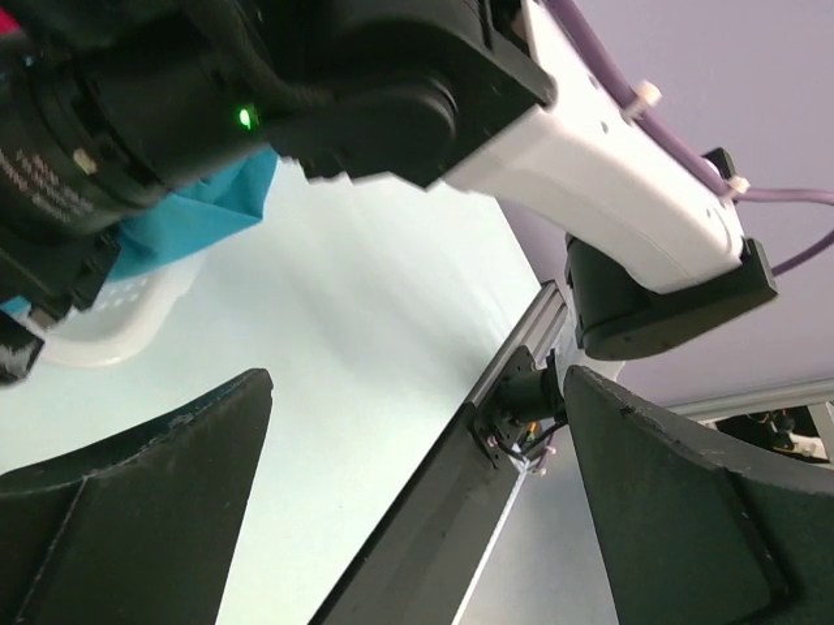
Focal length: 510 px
**Question:** If the camera had to face away from the teal t-shirt seen at (x=196, y=215), which way would it rotate, right or left?
**Answer:** right

**Question:** Someone sharing the camera's viewpoint is told to glance toward the teal t-shirt seen at (x=196, y=215). With 12 o'clock straight ahead, should they glance nearer 9 o'clock or 3 o'clock?
**Answer:** 9 o'clock

**Question:** If the right side of the image is trimmed away right up to the gripper, is the green light seen at (x=244, y=119) removed?
**Answer:** no

**Question:** After mirroring the image top-to-bottom, on which side of the gripper, left or right, would the green light seen at (x=244, y=119) sit?
**Answer:** left

